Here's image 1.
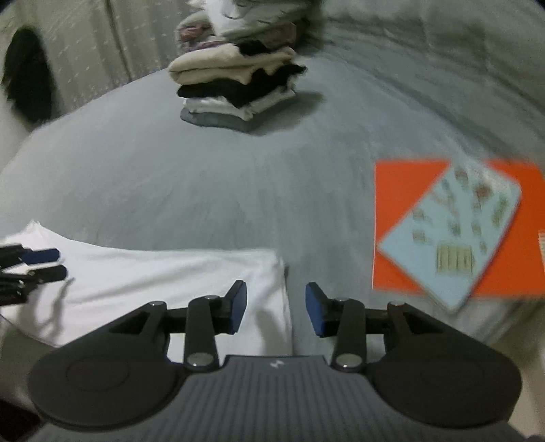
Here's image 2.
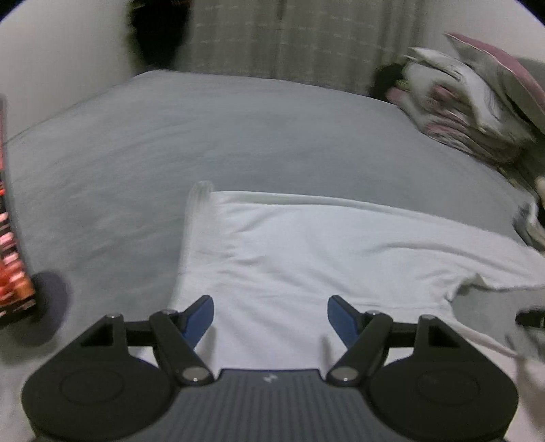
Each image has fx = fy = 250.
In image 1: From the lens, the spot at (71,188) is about 382mm away.
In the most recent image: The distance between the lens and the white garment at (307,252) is 241mm.
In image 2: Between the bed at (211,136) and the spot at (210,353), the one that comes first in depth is the spot at (210,353).
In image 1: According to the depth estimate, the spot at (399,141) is 300mm from the camera.
